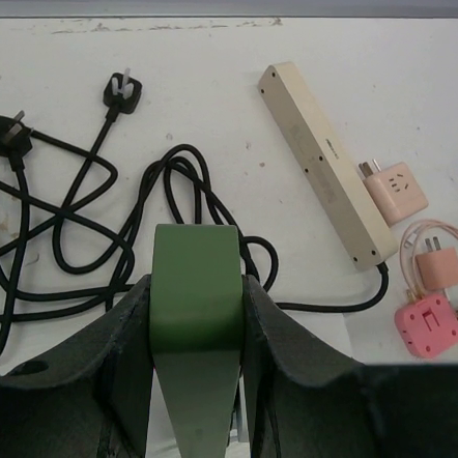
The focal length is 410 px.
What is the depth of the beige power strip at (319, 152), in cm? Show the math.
Real size ≈ 24.4 cm
Edges: (271, 65), (380, 262)
Apparent size = √((380 - 271)² + (262 - 65)²) = 225 px
Depth = focal length · real size / apparent size = 410 · 24.4 / 225 = 44.5 cm
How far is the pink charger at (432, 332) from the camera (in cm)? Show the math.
Real size ≈ 5.8 cm
Edges: (417, 302), (442, 352)
Apparent size = √((442 - 417)² + (352 - 302)²) = 56 px
Depth = focal length · real size / apparent size = 410 · 5.8 / 56 = 42.5 cm
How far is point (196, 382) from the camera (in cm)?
13.8
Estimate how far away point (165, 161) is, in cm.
40.8
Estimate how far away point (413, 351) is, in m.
0.429
